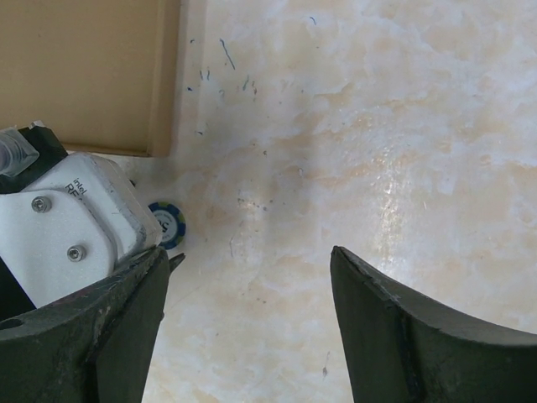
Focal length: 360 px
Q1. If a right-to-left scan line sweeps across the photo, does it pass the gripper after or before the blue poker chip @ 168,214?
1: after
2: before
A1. 2

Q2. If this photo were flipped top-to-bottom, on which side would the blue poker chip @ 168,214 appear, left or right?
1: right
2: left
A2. 2

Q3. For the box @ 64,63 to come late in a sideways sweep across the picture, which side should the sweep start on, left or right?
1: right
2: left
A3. 1

